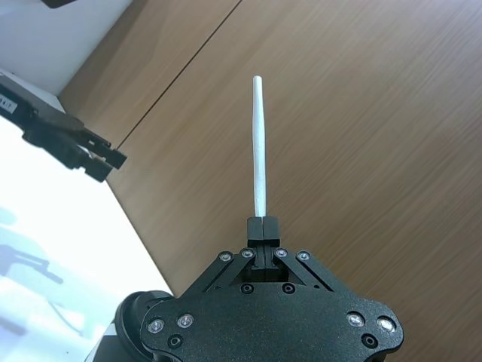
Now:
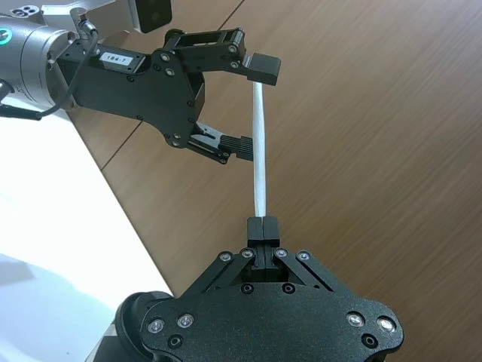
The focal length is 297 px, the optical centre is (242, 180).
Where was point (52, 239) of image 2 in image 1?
[51, 238]
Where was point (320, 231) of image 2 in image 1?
[320, 229]
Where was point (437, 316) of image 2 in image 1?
[437, 315]
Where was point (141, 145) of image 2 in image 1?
[140, 143]
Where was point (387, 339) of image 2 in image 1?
on the gripper
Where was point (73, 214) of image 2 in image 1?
[73, 213]
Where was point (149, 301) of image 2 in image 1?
[149, 300]
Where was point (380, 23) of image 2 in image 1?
[380, 20]
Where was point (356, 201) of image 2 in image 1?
[356, 200]
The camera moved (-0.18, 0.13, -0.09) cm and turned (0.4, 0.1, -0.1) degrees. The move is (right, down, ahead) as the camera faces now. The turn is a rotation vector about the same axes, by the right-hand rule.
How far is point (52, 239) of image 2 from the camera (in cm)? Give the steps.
Match in image 1: (51, 238)
Lens distortion: small
Corrected for the turn = (51, 238) rotated by (-0.4, -0.1, 0.1) degrees = (50, 240)
Disparity in x = 50 - 52 = -2 px, too small to triangulate
Depth by eye ≈ 44.0 cm
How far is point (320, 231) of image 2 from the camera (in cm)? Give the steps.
Match in image 1: (320, 229)
Lens distortion: small
Corrected for the turn = (320, 229) rotated by (-0.4, -0.1, 0.1) degrees = (319, 231)
Disparity in x = 319 - 320 = -1 px, too small to triangulate
Depth by eye ≈ 46.3 cm
